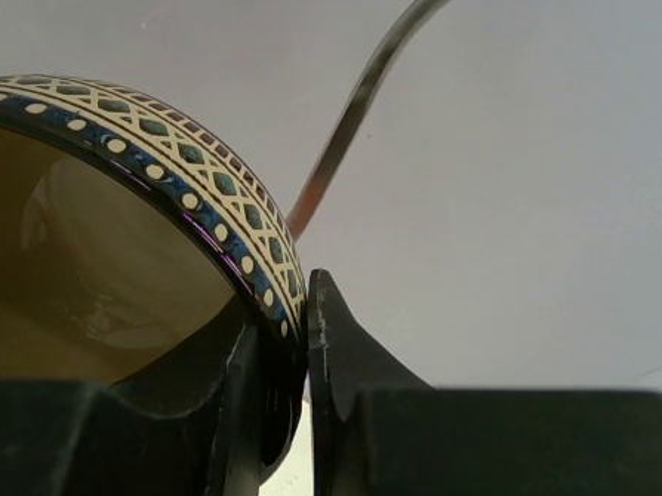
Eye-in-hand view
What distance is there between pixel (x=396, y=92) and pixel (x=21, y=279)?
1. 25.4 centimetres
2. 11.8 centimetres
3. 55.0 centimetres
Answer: 1
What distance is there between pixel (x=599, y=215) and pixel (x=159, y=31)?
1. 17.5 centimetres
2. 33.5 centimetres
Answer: 2
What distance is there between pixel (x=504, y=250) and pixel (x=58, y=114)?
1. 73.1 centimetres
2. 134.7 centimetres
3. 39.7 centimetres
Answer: 3
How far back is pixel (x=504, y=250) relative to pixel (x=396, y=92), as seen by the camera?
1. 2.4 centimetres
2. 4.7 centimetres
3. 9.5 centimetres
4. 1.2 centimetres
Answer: 3
